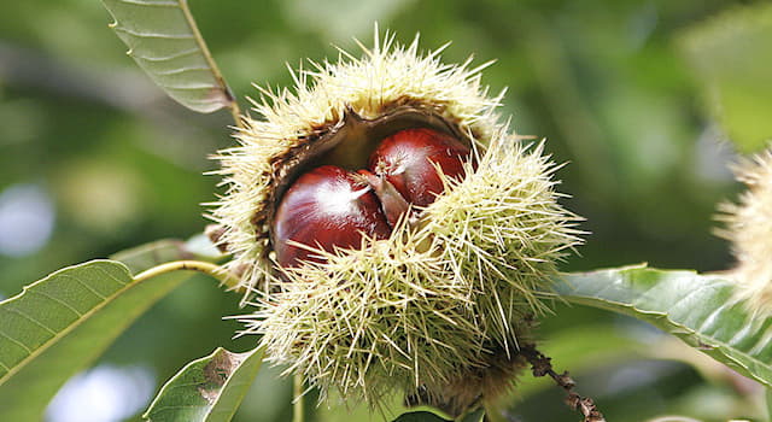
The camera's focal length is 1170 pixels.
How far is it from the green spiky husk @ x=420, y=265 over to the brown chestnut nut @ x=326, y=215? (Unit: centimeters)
2.4 centimetres.
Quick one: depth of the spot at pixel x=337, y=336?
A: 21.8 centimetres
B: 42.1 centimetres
A: 21.8 centimetres
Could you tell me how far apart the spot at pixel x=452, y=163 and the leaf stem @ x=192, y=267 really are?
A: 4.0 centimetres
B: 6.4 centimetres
B: 6.4 centimetres
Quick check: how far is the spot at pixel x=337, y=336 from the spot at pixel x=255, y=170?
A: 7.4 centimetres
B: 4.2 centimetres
B: 4.2 centimetres
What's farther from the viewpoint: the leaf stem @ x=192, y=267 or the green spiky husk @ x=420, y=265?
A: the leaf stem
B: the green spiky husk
A: the leaf stem
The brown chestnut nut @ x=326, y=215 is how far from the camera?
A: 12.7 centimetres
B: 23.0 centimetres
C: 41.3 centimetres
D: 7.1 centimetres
B: 23.0 centimetres
